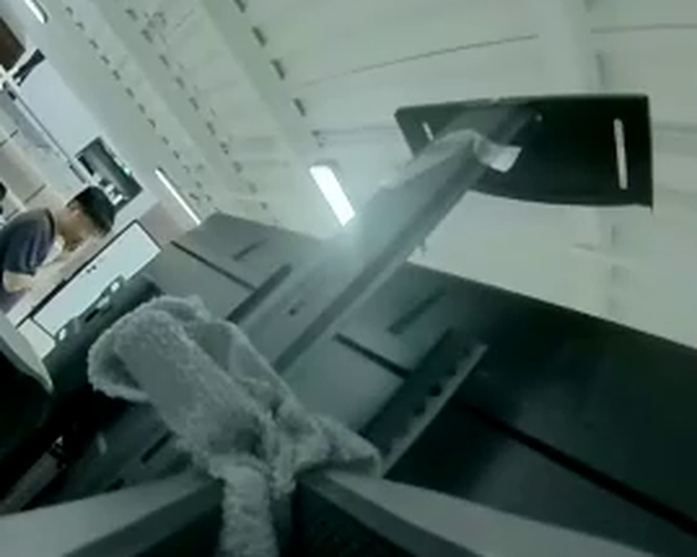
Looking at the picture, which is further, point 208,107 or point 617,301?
point 208,107

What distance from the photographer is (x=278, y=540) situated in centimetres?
9.4

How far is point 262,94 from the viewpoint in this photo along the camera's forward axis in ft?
7.29

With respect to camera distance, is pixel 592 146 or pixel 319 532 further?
pixel 592 146

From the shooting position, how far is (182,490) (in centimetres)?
8.1

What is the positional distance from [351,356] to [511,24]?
143.2cm

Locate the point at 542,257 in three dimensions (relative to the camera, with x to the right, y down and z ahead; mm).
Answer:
(957, -98, 1873)

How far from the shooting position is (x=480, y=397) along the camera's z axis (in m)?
0.26

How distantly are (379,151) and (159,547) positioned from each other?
2.33m

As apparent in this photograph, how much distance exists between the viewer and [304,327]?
22.6cm

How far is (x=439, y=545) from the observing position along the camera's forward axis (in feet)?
0.22

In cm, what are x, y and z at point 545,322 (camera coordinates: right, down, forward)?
(15.2, 3.4, 29.3)

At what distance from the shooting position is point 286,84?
2.28 metres

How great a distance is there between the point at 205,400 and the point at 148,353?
0.81 inches

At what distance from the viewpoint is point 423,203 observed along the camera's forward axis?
0.26m

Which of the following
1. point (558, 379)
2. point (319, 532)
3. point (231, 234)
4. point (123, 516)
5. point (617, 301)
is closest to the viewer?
point (123, 516)

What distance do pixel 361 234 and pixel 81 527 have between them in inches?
9.23
